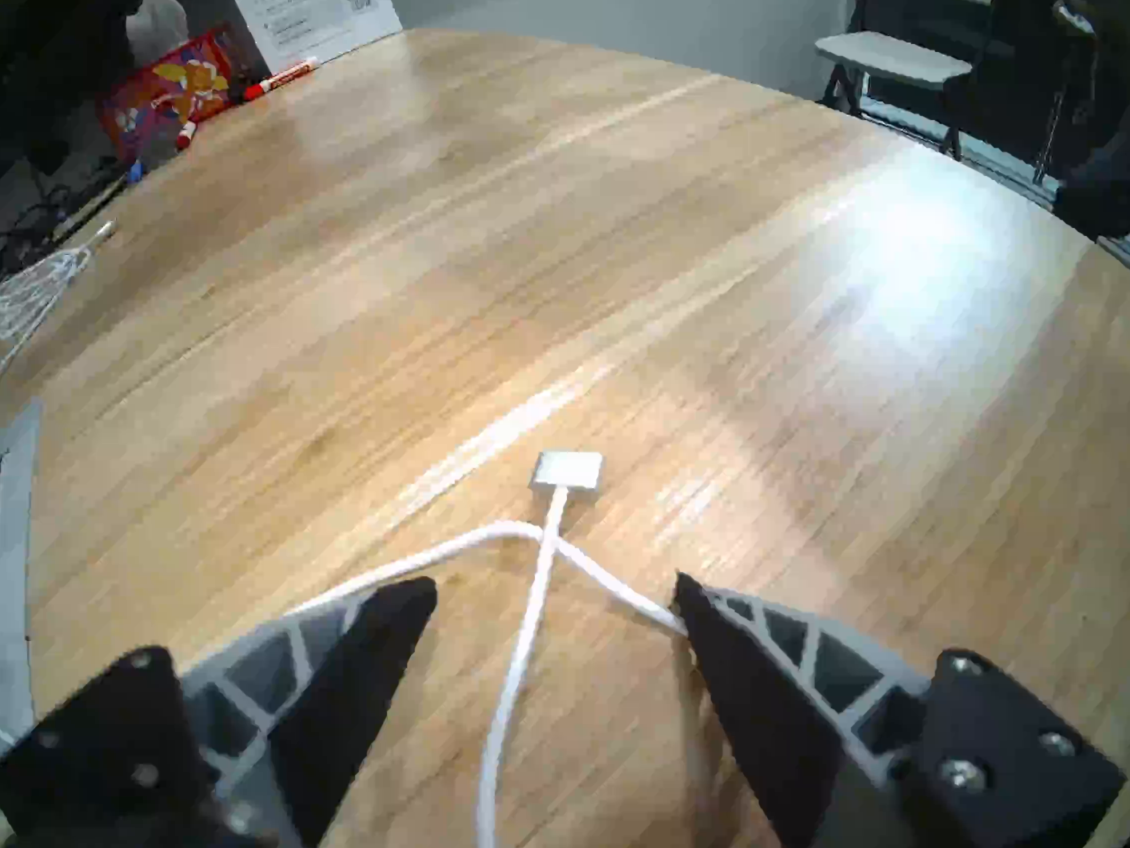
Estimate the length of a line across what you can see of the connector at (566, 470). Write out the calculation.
Actual span ≈ 1.9 cm
Endpoints: (535, 469), (600, 472)
Span in pixels = √((600 - 535)² + (472 - 469)²) = 65 px
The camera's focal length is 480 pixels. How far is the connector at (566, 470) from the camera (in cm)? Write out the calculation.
Distance from the camera = focal length · actual span / span in pixels = 480 · 1.9 / 65 = 14.0 cm
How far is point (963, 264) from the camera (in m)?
0.169
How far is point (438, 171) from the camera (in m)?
0.284
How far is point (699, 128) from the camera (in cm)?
26.2
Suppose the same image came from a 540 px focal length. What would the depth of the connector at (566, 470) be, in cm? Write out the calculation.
Distance from the camera = focal length · actual span / span in pixels = 540 · 1.9 / 65 = 15.8 cm
